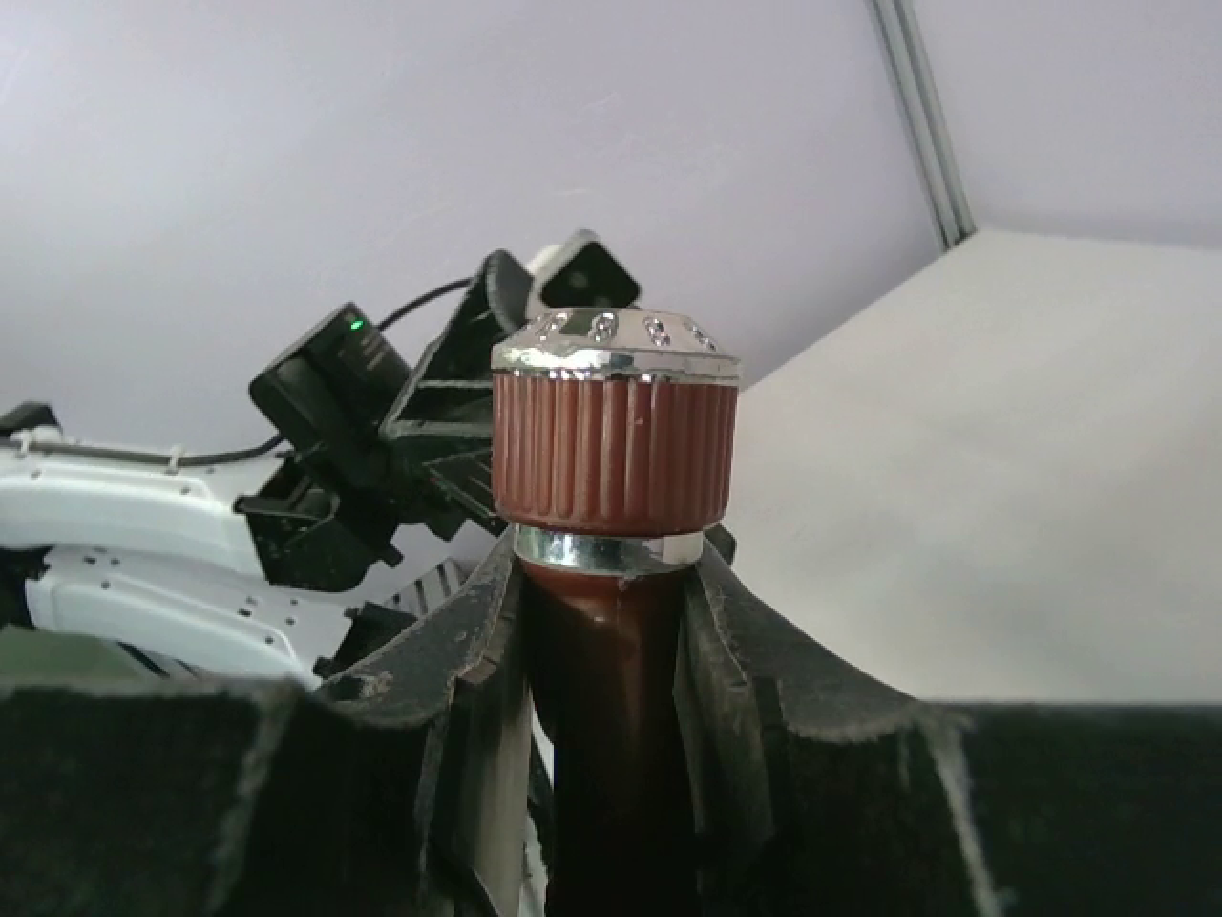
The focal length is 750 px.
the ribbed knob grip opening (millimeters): 37
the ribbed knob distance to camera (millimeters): 106
